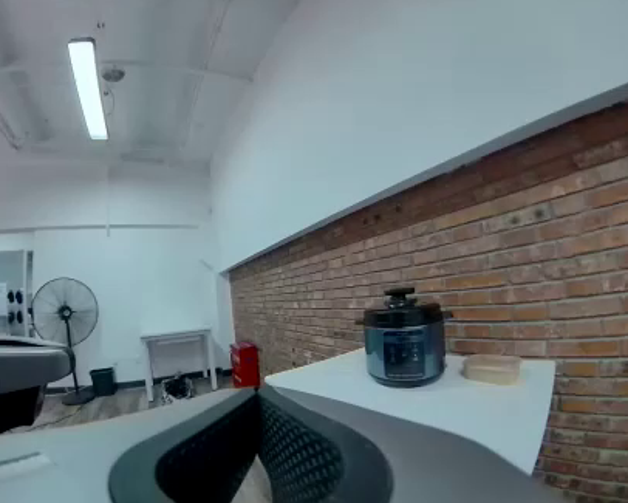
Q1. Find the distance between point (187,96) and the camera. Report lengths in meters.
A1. 2.034

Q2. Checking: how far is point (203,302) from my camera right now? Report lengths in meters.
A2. 2.788

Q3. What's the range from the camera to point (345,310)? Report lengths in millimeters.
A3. 1309

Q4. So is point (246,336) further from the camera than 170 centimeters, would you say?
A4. Yes

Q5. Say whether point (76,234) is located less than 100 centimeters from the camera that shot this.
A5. No

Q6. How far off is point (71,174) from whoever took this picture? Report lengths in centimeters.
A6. 203.0

